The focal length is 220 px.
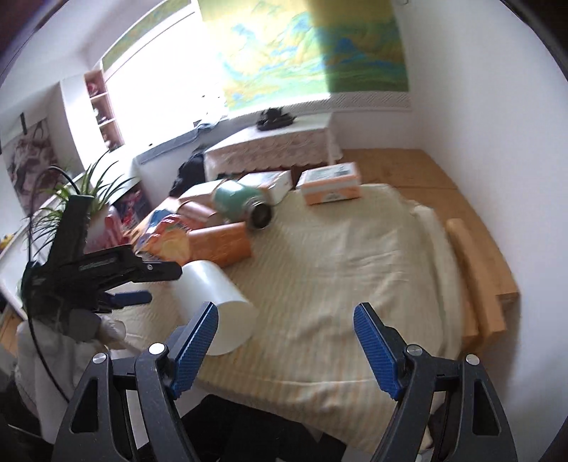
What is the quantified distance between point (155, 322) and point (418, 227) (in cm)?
43.9

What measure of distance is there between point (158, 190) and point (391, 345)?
2.916 meters

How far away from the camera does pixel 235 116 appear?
161.2 centimetres

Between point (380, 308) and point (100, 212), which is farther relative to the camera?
point (100, 212)

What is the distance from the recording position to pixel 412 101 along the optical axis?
45.87 inches

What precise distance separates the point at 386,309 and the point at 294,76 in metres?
1.732

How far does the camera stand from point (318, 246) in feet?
1.067

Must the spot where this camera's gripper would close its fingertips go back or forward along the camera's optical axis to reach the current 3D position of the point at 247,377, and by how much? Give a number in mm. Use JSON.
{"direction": "forward", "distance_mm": 66}

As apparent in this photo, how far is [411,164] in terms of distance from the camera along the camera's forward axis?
3.968 feet

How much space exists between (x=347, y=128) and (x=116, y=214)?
162.2cm

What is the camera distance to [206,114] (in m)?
2.166

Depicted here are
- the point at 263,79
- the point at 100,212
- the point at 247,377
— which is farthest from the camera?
the point at 263,79

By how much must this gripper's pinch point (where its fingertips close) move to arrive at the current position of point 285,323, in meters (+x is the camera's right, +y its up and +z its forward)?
(0.000, -0.050, 0.109)

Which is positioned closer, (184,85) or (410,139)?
(410,139)

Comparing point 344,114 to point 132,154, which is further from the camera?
point 132,154

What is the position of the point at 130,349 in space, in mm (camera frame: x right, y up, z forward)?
(-234, -156, 244)

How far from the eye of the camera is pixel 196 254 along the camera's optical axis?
0.963 feet

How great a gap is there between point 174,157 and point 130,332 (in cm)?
226.3

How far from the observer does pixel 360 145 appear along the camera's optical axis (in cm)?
155.0

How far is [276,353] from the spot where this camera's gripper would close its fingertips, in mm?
112

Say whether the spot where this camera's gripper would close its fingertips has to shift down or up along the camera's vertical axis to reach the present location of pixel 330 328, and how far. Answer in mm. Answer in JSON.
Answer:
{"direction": "down", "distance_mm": 48}

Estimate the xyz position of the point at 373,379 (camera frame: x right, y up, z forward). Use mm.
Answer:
(79, -119, 159)

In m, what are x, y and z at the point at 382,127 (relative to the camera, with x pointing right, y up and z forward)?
(0.750, 0.926, 1.395)

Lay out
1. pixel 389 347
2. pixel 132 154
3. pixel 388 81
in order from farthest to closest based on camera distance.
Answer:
pixel 132 154 → pixel 388 81 → pixel 389 347

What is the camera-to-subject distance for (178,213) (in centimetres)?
38.1

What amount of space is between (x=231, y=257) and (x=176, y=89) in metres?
2.613

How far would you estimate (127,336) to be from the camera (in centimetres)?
25.8
